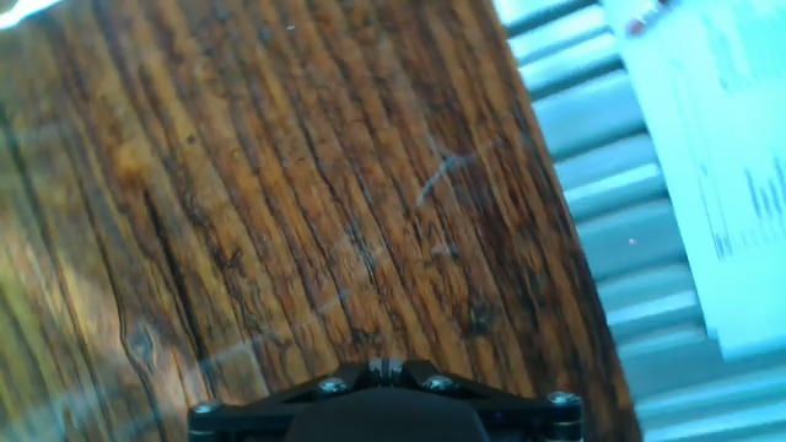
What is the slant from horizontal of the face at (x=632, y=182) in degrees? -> 1°
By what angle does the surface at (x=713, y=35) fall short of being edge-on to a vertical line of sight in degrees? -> 89°
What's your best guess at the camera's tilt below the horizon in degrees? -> 75°
